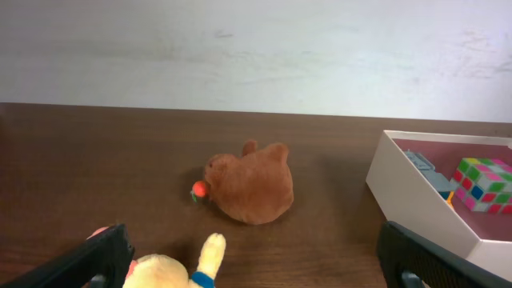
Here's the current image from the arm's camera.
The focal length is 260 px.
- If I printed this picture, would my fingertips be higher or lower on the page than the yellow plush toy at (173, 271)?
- Higher.
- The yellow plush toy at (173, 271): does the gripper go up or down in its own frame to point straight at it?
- Down.
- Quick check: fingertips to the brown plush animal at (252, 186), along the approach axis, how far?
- Roughly 17.5 centimeters.
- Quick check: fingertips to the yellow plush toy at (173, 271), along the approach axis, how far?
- Roughly 6.8 centimeters.
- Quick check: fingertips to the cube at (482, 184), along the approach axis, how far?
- Roughly 21.9 centimeters.
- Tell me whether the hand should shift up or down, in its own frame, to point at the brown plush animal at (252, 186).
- Down.
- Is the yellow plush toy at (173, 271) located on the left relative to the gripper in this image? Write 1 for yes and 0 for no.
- 1
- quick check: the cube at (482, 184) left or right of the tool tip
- Right.
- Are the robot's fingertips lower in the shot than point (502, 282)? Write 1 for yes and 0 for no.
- 0.
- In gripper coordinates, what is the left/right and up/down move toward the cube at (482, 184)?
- 30.6 centimeters right, 12.9 centimeters down.
